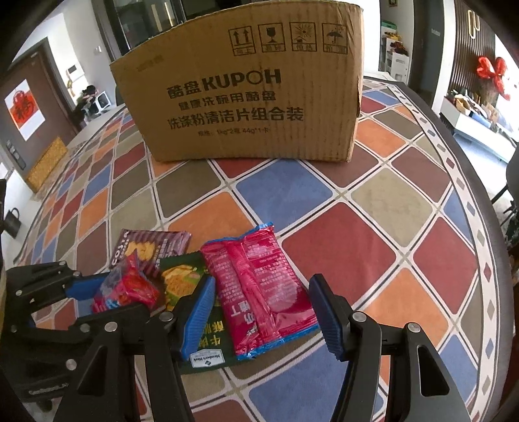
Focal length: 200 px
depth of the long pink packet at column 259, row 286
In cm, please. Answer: 11.6
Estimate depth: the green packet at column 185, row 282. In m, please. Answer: 0.123
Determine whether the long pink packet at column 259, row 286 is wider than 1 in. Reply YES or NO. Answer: YES
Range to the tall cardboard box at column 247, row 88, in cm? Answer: 13.1
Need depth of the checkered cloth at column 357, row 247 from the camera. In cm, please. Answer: 13.5
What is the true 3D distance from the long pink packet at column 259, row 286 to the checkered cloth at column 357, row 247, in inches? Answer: 3.0
